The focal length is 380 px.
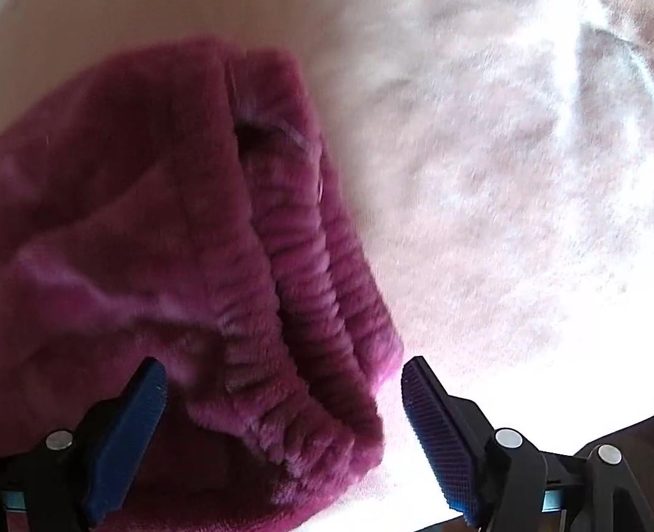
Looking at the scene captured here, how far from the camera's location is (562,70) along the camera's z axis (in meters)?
0.201

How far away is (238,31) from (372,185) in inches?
6.56

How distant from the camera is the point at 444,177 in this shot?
0.213 meters

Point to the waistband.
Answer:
[322,279]

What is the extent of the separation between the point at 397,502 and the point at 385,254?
0.151m

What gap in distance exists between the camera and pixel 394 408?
0.202 metres

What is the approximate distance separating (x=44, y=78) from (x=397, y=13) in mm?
344

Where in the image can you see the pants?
[137, 255]

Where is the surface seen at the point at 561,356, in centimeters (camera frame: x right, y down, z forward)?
(14.0, 5.2, 19.2)

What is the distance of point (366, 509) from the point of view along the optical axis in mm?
202

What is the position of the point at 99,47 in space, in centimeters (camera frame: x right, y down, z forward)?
(-20.6, -20.7, 26.9)

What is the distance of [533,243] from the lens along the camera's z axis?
19.8 cm

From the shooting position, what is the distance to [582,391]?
18.7 centimetres

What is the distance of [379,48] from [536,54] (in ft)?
0.371

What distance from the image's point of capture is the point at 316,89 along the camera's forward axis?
0.232m

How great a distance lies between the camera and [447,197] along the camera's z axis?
21.2cm
